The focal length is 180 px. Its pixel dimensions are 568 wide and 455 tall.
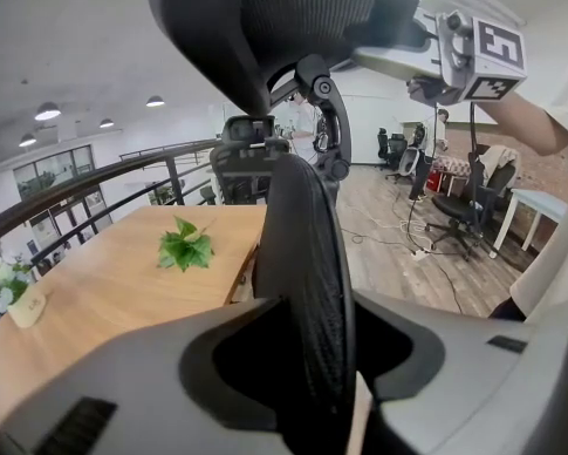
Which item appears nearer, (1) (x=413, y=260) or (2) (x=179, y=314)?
(2) (x=179, y=314)

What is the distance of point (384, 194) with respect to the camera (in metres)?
2.774

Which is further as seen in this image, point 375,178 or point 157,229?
point 375,178

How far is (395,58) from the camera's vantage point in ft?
0.353

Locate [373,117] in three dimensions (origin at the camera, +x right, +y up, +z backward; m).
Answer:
(2.525, 3.148, -4.104)

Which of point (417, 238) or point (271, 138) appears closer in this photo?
point (271, 138)

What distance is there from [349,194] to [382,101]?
3551mm

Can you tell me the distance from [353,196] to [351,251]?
1495 millimetres

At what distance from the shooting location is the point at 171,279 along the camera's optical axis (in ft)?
1.376

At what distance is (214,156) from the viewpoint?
35.01 inches

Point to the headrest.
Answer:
[282, 7]

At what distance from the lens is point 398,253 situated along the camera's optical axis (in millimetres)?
1457

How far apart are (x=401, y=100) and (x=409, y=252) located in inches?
190.17

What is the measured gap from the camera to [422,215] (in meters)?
1.994

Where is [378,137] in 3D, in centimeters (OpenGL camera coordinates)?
(267.2, 253.5, -418.0)

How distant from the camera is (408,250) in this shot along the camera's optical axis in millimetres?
1477

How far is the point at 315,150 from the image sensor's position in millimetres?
1678

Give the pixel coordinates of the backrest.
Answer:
[312, 264]

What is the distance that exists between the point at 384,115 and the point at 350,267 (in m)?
4.970
